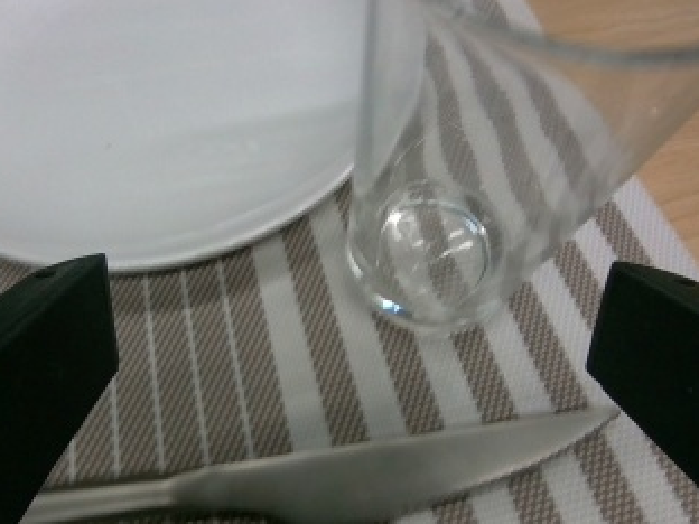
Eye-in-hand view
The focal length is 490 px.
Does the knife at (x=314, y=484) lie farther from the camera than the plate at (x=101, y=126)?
no
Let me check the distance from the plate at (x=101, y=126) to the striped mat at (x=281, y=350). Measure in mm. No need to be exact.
around 113 mm
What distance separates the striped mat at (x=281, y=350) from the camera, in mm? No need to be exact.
around 156 mm
